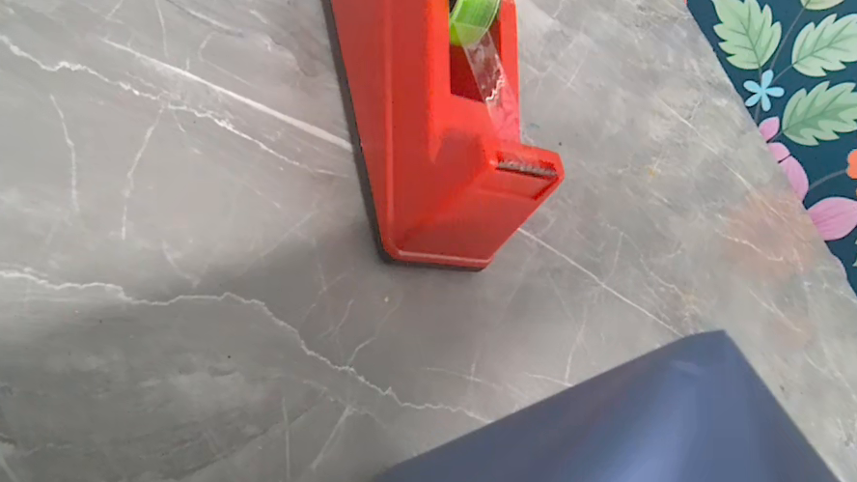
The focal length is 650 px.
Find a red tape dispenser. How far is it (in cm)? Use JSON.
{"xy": [400, 80], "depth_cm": 27.4}
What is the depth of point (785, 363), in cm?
44.2
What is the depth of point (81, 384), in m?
0.202
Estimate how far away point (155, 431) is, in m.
0.209
